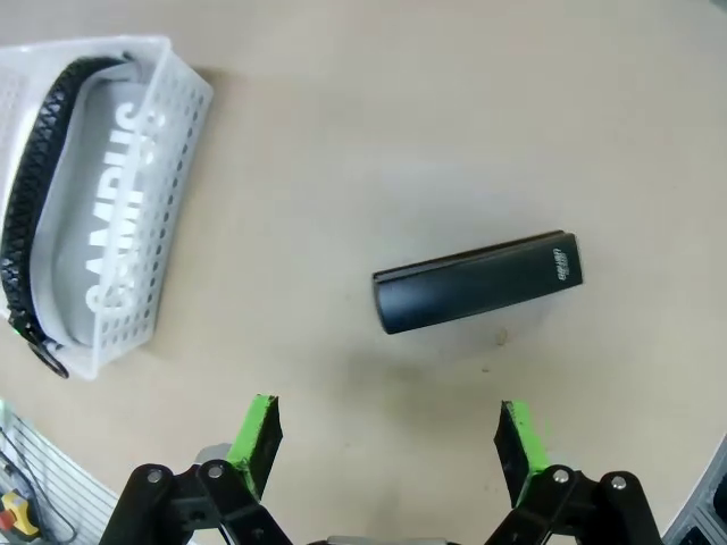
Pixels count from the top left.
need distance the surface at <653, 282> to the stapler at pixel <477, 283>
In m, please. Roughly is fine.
Looks like 0.11m.
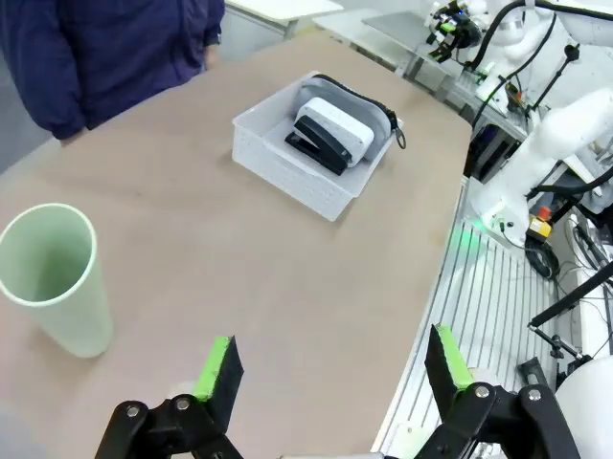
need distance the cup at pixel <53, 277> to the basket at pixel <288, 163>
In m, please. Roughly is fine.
Looks like 0.34m.
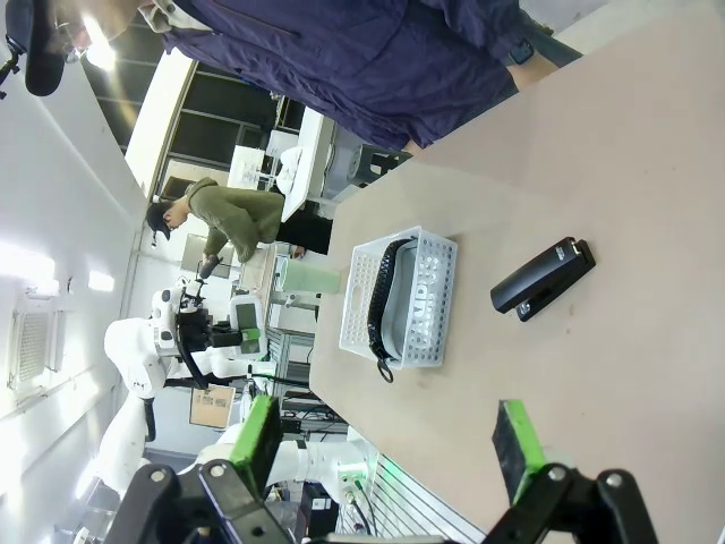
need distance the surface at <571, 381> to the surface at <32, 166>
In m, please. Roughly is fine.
Looks like 3.50m.
